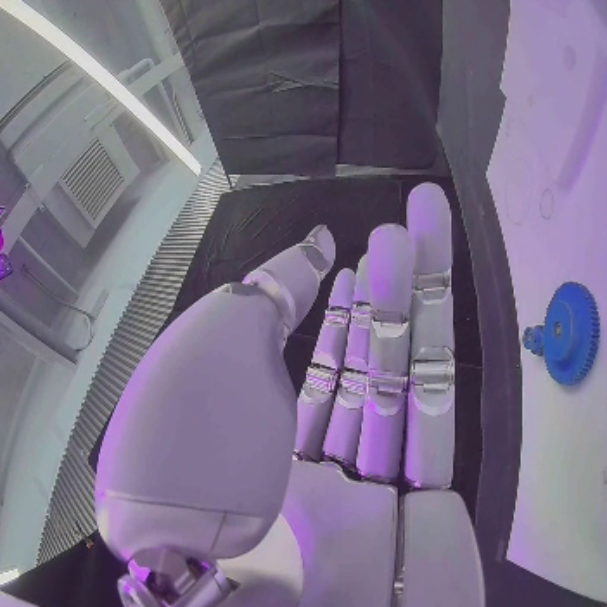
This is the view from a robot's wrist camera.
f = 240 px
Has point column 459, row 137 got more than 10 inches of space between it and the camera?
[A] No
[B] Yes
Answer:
[B] Yes
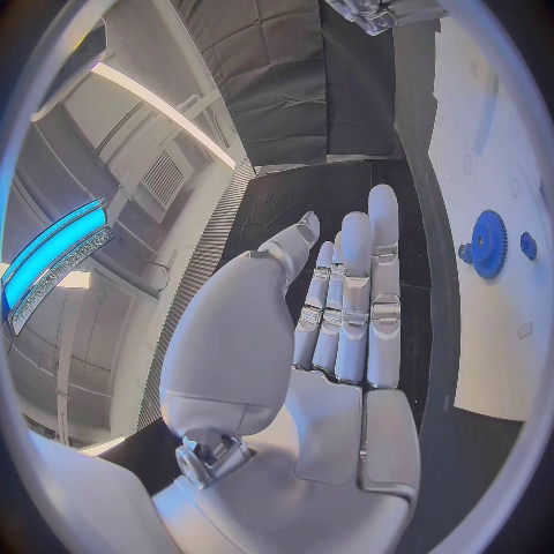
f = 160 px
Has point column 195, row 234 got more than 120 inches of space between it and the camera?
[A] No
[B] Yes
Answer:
[A] No
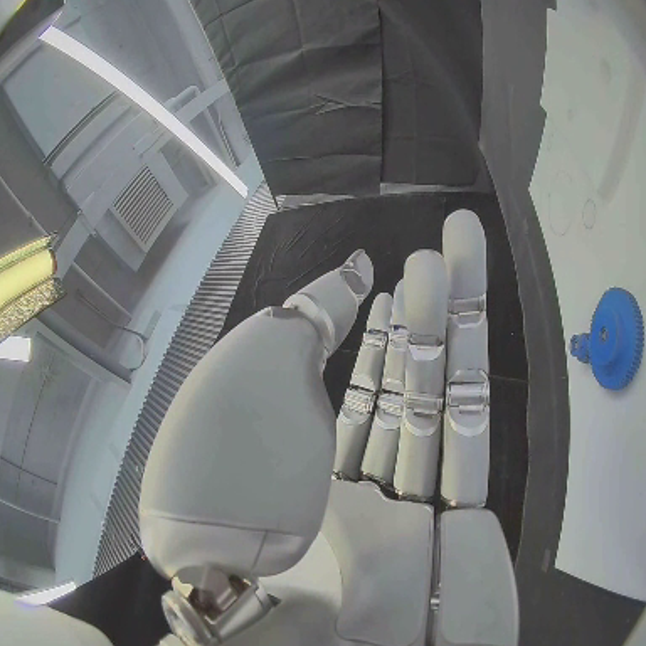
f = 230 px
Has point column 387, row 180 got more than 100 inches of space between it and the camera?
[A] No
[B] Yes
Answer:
[A] No
